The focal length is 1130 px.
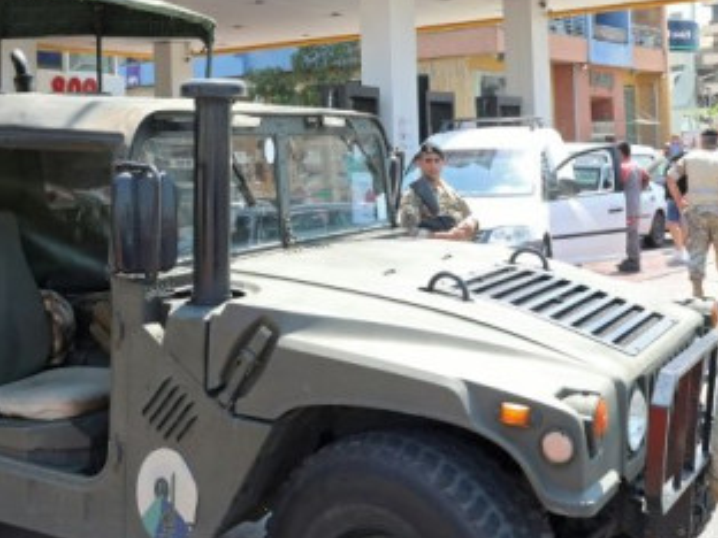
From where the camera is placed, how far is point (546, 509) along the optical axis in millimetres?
3175

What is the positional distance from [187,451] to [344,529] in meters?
0.54

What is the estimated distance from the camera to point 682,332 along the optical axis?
4.04 meters

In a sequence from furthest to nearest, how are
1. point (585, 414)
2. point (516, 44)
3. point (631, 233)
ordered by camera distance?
1. point (516, 44)
2. point (631, 233)
3. point (585, 414)

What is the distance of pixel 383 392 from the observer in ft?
10.3

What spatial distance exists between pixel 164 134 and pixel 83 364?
115 centimetres

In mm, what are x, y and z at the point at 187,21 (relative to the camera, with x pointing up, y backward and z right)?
(1162, -5206, -805)

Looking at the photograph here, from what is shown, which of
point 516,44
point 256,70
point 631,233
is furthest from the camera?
point 256,70

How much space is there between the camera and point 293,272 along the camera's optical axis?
385 centimetres

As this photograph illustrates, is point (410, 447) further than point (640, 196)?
No

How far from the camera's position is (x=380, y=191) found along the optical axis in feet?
16.3

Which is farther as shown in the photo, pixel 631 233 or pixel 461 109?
pixel 461 109

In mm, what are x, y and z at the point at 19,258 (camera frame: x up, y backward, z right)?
(37, -4235, -1293)

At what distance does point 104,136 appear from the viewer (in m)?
3.65

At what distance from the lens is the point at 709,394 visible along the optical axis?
397 cm

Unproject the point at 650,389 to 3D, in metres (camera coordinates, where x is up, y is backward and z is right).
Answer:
(-0.36, -3.55, 0.87)

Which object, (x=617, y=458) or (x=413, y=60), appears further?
(x=413, y=60)

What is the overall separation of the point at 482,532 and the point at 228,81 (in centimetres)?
144

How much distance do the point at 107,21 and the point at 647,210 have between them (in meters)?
13.1

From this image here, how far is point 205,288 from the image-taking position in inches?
137

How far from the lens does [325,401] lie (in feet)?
10.5

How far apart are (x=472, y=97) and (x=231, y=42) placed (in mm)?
11983

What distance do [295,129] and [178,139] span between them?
2.10 feet
